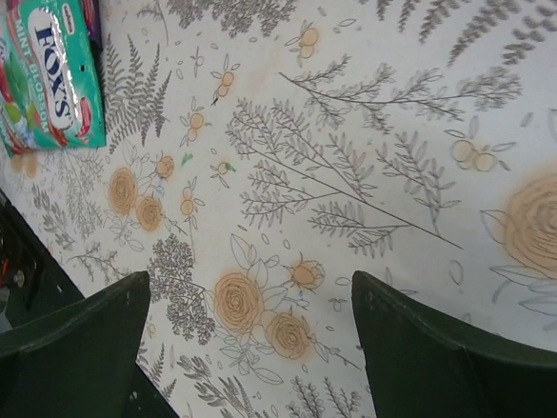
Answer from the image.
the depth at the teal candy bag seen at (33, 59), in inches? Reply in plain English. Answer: Looks like 13.1 inches.
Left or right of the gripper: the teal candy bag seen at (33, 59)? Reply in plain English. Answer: Left, as far as I can tell.
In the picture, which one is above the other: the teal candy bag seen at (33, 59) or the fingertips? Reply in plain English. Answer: In the picture, the teal candy bag seen at (33, 59) is above the fingertips.
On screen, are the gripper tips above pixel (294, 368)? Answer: Yes.
